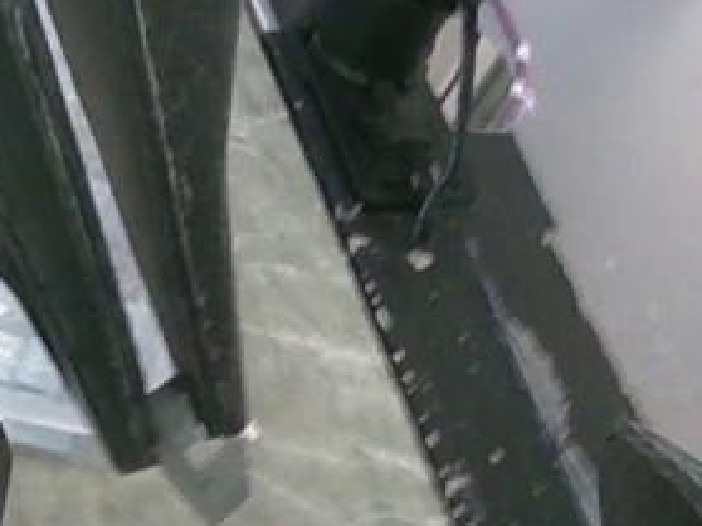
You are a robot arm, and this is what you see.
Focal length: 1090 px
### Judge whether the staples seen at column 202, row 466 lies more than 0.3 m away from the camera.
no

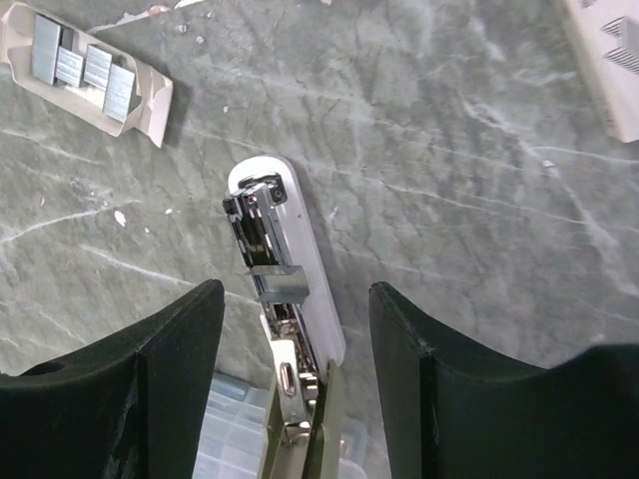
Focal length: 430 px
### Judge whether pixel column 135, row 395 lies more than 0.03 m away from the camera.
yes

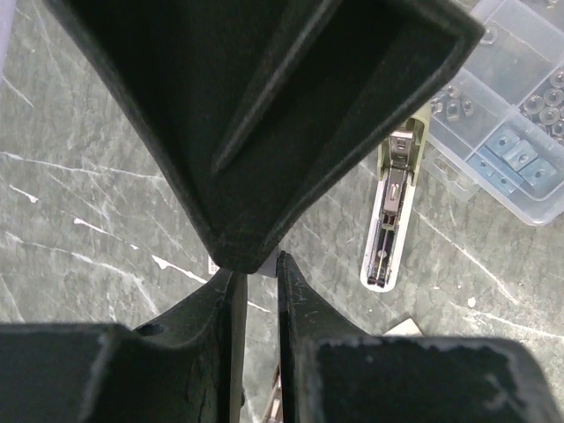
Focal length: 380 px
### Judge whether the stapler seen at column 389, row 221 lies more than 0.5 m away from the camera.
no

